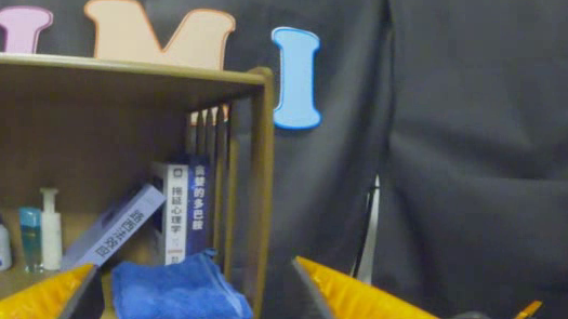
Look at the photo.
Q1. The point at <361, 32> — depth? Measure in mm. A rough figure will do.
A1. approx. 1085 mm

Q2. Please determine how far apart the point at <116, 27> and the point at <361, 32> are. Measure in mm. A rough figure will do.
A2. approx. 774 mm

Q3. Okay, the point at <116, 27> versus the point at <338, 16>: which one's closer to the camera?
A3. the point at <116, 27>

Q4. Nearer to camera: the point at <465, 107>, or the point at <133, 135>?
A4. the point at <133, 135>

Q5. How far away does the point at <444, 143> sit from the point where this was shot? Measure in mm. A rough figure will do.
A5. approx. 984 mm

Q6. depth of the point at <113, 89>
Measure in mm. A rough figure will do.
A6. approx. 450 mm

